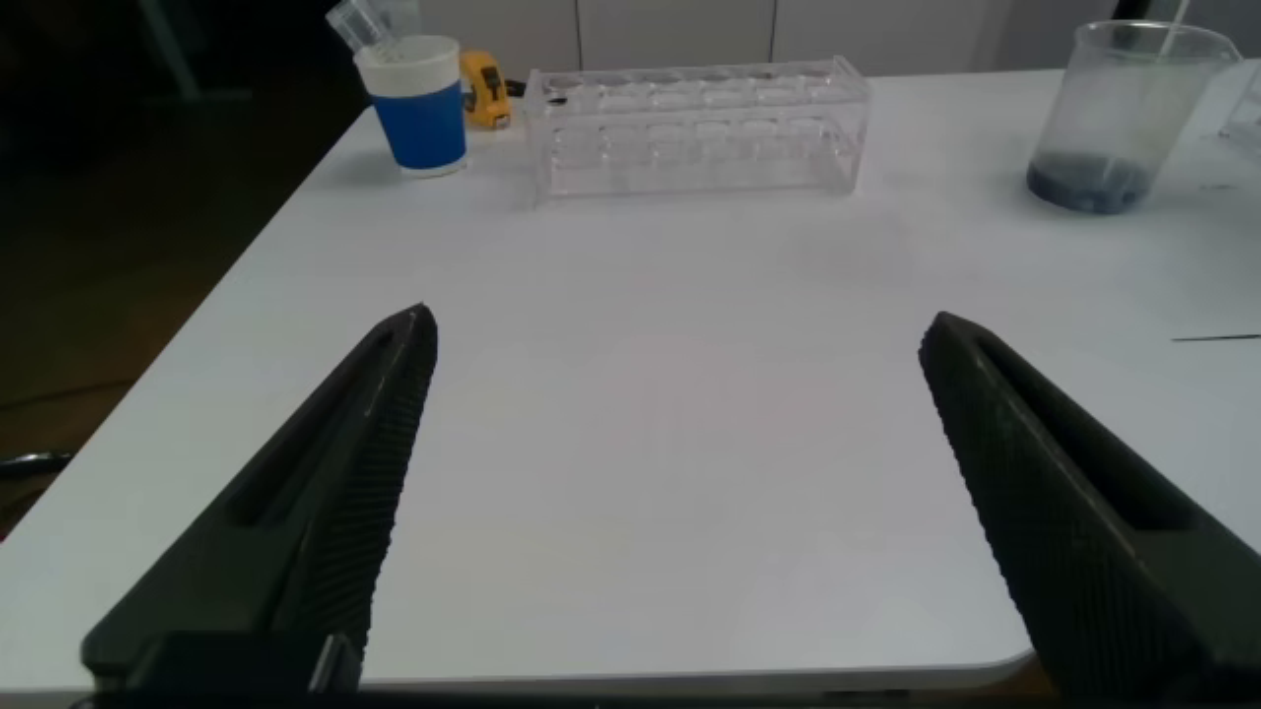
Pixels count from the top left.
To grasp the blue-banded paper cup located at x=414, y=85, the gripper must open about 0.063 metres.
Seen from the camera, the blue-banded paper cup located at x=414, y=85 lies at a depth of 0.466 metres.
